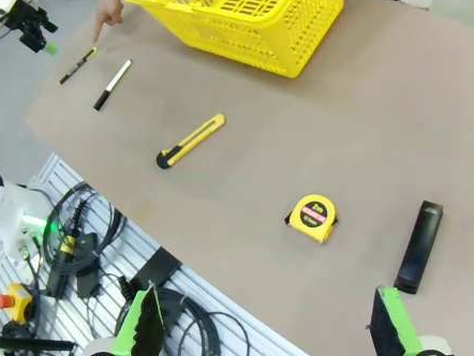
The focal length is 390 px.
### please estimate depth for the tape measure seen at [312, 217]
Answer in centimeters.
53 cm

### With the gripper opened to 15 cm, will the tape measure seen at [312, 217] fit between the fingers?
Yes

